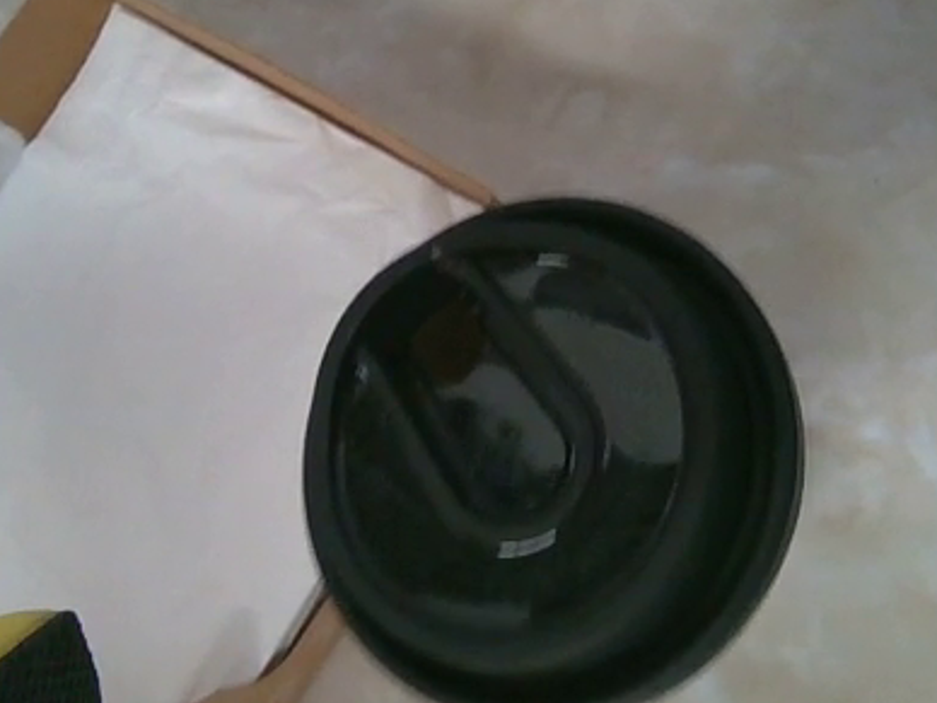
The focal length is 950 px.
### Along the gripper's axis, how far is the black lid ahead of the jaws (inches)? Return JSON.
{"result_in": 2.2}

